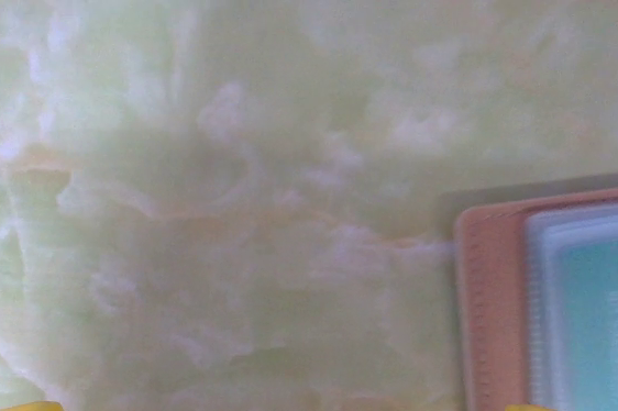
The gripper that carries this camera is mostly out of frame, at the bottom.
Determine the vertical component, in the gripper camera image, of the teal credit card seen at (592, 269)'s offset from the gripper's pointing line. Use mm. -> Moving 18 millimetres up aligns it.
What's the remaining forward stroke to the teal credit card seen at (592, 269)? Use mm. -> Roughly 27 millimetres ahead of the tips.
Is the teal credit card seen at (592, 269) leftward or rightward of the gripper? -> Right, no doubt.
